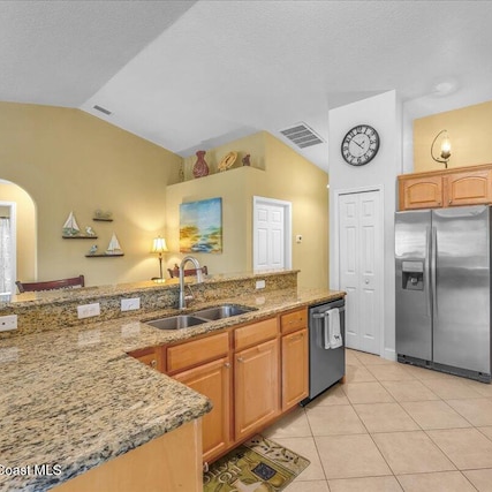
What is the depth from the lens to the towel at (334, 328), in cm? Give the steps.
Edges: (333, 308), (333, 349)
Real size across the line of sight ≈ 33.7 cm
Apparent size = 349 - 308 = 41 px
Focal length ≈ 320 px
Distance = focal length * real size / apparent size = 320 * 33.7 / 41 = 263.0 cm
